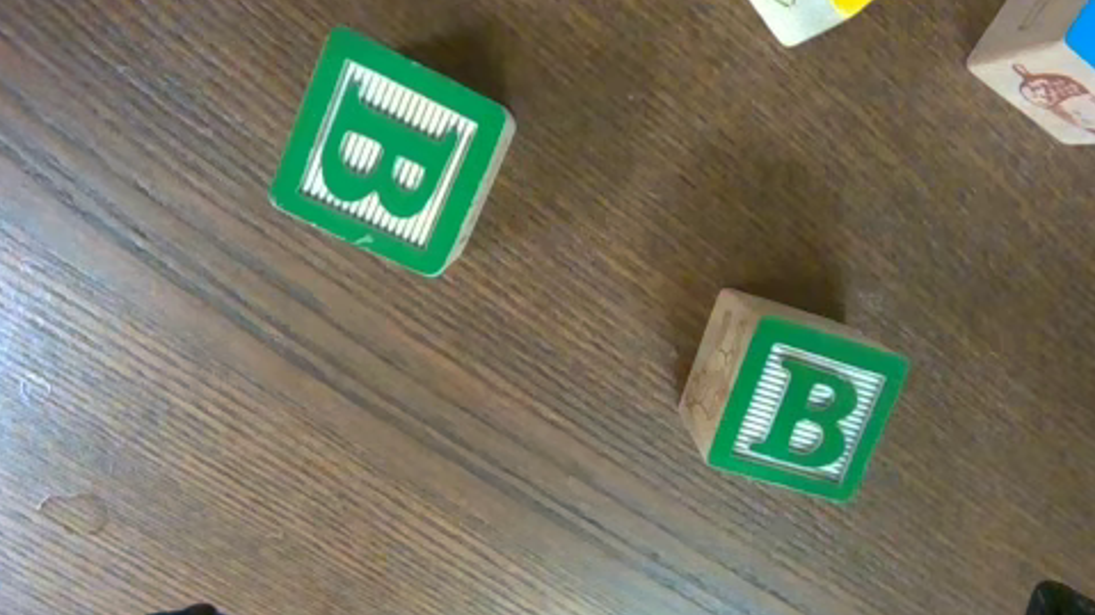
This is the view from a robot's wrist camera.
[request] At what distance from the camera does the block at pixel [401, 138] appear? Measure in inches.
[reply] around 4.6 inches
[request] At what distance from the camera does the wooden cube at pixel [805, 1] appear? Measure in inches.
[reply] around 5.0 inches
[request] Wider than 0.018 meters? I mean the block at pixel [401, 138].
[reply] yep
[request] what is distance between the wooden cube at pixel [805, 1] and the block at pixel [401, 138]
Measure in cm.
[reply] around 7.2 centimeters
